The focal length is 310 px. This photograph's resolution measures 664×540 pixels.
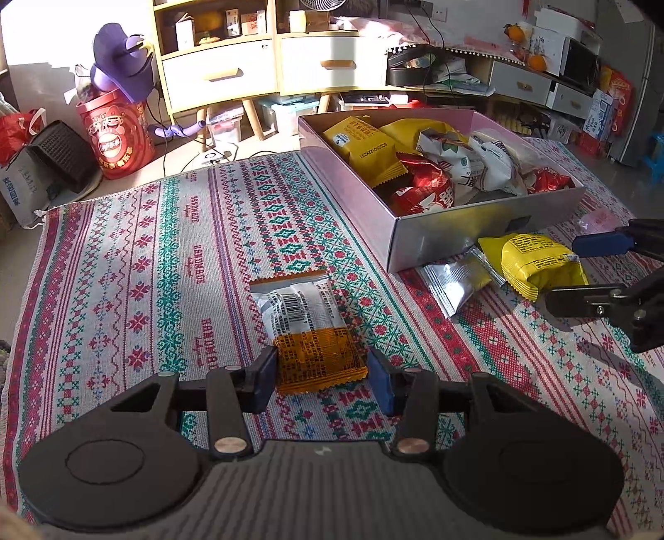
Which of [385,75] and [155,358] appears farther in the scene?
[385,75]

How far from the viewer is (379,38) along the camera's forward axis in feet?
2.67

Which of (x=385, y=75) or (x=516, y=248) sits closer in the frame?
(x=516, y=248)

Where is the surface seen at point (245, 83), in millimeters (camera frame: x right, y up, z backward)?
(-254, 667, -848)

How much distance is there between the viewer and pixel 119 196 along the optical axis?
26.7 centimetres

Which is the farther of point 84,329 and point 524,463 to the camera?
point 84,329

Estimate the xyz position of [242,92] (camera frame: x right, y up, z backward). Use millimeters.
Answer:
(-268, 644, -874)

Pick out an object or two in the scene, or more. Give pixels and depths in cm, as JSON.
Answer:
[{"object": "woven cloth", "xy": [199, 258], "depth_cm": 21.4}, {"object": "purple hat", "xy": [120, 57], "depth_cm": 63.0}, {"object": "low pink box", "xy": [448, 232], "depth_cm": 18.8}]

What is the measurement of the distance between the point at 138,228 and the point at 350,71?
1.00 meters

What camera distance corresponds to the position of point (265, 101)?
3.268ft

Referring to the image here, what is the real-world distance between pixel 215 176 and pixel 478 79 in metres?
1.32

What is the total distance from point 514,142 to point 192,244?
31.9cm

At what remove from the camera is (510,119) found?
127.1cm

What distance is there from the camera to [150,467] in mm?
47

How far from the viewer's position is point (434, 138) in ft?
0.72

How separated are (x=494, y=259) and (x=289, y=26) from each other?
103.5 centimetres

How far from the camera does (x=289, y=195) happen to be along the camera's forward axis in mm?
265

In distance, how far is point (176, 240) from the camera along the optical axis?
0.22 m
